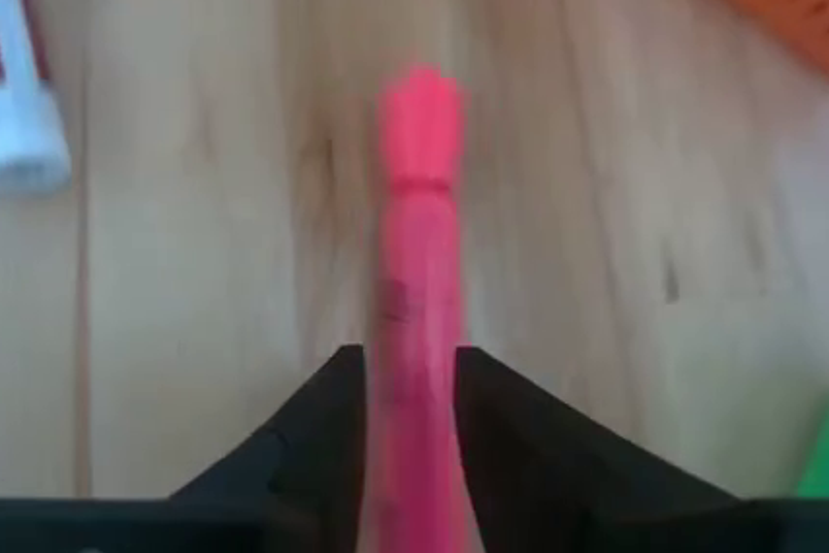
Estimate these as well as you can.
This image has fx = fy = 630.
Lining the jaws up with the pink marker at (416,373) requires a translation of 0 centimetres right and 1 centimetre down.
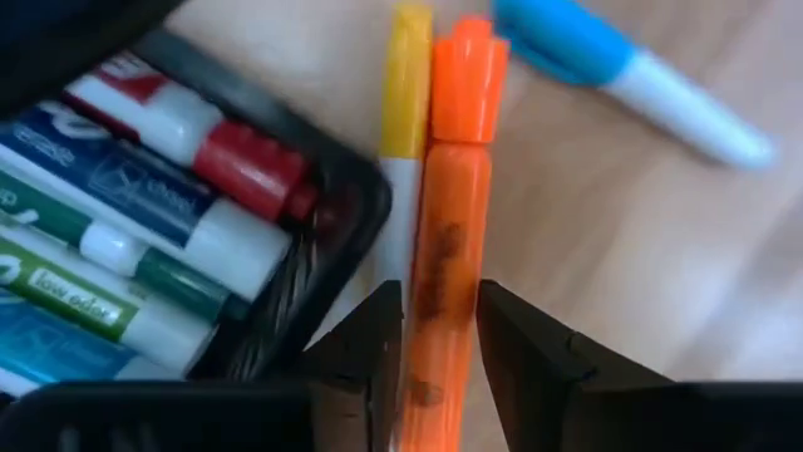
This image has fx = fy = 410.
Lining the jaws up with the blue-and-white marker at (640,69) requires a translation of 5 centimetres right and 6 centimetres up.
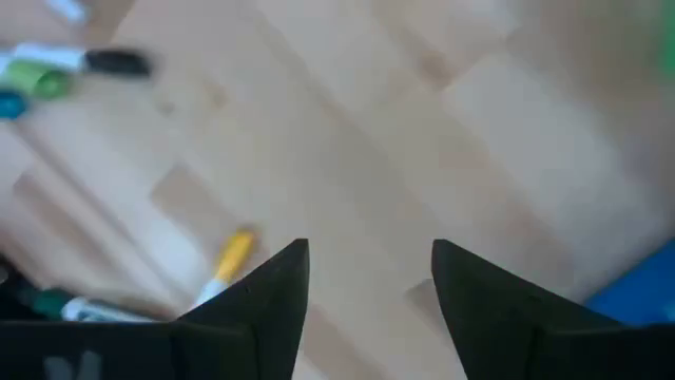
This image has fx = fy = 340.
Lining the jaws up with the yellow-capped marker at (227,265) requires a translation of 8 centimetres left and 6 centimetres down.
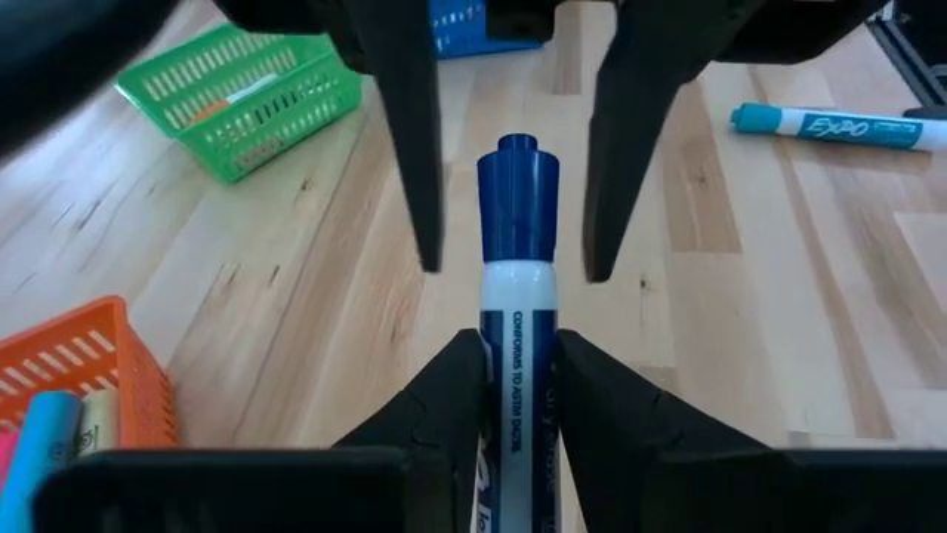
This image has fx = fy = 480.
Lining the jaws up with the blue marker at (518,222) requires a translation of 0 centimetres left and 3 centimetres up.
